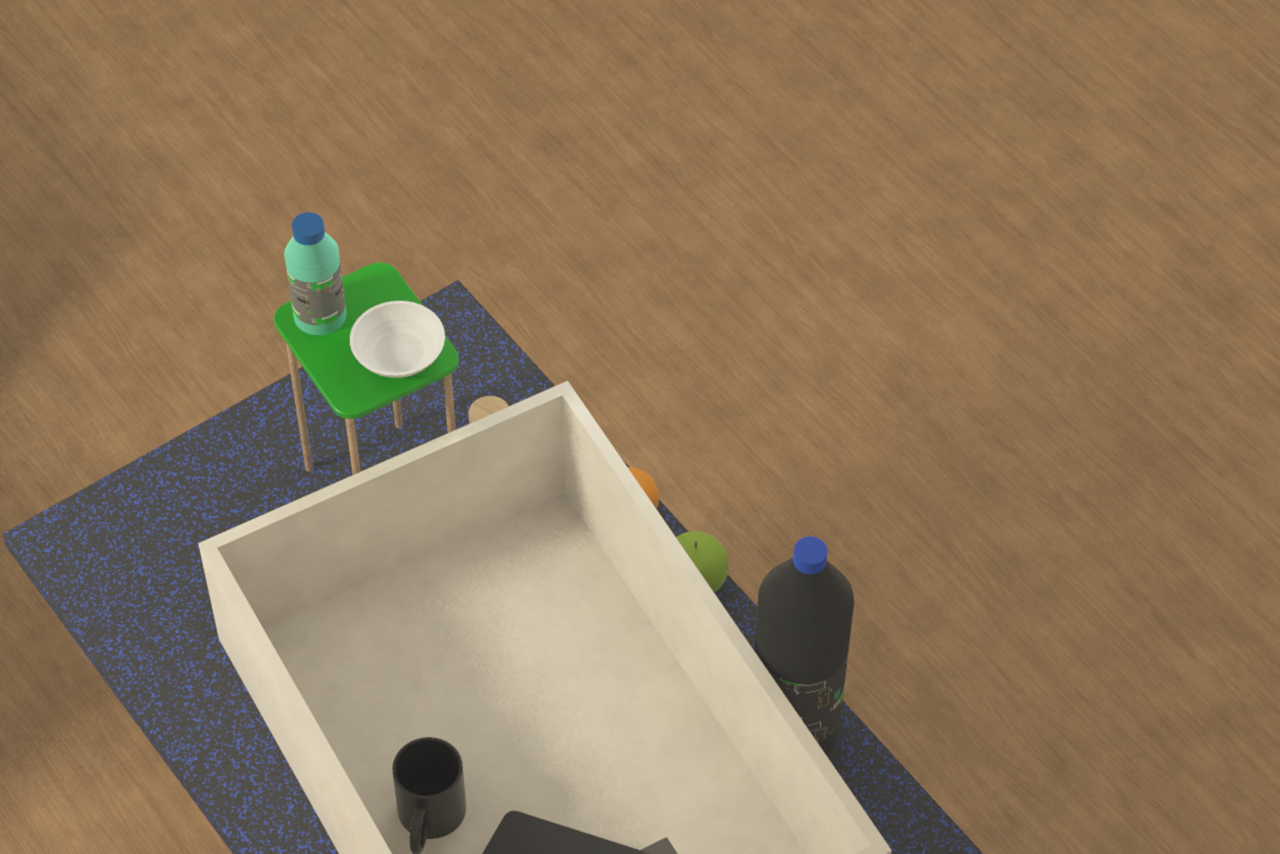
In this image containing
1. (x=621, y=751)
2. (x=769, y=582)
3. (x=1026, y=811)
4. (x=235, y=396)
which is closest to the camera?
(x=769, y=582)

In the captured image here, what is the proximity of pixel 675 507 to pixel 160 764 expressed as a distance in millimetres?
753

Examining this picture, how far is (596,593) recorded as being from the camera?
286.2cm

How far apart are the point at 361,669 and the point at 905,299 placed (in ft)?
4.574

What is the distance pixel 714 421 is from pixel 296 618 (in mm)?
1110

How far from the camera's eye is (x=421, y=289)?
397.5cm

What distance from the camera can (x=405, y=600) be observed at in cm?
285.6

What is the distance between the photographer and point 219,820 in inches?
106.67

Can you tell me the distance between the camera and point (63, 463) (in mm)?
3793

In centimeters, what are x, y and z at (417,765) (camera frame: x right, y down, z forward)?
(-21.2, 32.3, 270.3)

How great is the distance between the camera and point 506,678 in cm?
280.2

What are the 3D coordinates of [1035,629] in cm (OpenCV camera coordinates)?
(50.9, 26.1, 364.2)

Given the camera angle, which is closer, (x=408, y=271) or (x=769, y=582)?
(x=769, y=582)

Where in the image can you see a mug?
(429, 789)

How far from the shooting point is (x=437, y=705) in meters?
2.783

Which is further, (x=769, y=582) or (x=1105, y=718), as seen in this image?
(x=1105, y=718)

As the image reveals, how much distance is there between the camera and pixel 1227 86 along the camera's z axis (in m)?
4.215

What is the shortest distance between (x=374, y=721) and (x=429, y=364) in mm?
363
